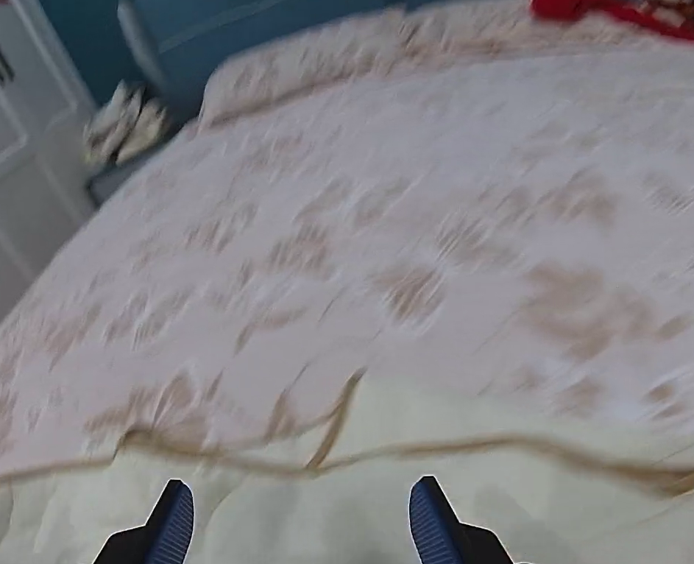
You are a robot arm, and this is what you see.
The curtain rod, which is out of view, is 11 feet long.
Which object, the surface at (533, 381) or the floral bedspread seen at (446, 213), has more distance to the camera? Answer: The floral bedspread seen at (446, 213)
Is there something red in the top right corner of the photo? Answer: Yes, there is something red in the top right corner.
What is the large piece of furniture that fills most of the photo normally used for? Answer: It is normally used for sleeping or resting on.
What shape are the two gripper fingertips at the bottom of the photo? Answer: Narrow and tapering upward
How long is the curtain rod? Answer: The curtain rod is 11 feet long.
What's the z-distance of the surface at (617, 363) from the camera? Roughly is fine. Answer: 24 centimetres
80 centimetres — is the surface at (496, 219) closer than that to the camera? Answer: Yes
